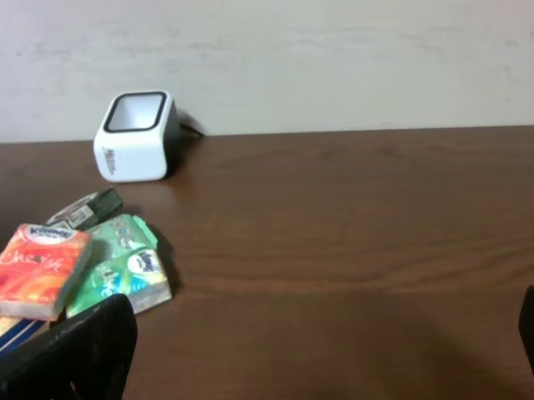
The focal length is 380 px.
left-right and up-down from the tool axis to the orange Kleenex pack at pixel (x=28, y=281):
left: 20.8cm, then down: 9.8cm
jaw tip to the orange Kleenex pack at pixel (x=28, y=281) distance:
26.9cm
